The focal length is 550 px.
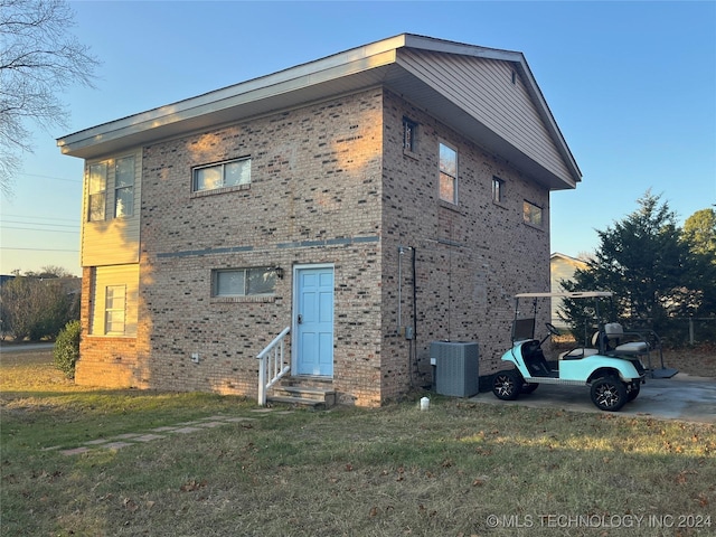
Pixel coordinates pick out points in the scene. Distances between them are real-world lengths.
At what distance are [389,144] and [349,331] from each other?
3427mm

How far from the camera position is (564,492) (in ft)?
15.6

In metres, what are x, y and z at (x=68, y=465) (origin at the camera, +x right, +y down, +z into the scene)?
(-3.19, 2.18, 6.11)

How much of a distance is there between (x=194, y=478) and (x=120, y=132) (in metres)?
9.85

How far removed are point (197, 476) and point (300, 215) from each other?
600 cm

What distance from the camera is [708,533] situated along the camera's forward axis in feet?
13.0

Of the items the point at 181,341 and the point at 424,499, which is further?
the point at 181,341

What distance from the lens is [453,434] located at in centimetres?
717

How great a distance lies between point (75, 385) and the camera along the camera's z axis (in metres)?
13.8

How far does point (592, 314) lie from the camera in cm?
1912

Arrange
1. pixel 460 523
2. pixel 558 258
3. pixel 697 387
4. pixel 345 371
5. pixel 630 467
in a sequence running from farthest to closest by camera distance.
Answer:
pixel 558 258 > pixel 697 387 > pixel 345 371 > pixel 630 467 > pixel 460 523

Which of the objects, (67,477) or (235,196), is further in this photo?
(235,196)

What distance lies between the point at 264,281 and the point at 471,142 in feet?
19.2

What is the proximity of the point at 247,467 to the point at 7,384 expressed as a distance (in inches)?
430

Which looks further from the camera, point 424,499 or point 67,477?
point 67,477

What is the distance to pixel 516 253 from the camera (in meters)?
15.0

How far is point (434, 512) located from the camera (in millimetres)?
4410

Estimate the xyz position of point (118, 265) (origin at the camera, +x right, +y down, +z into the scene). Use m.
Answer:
(-6.01, -0.07, 13.87)

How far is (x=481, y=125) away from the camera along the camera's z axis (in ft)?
39.4

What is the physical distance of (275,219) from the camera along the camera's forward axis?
433 inches

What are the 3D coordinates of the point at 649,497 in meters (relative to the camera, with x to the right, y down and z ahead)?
(2.45, 1.93, 4.66)

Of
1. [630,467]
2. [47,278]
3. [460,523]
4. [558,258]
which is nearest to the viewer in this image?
[460,523]

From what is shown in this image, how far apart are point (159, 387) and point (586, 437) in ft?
30.3
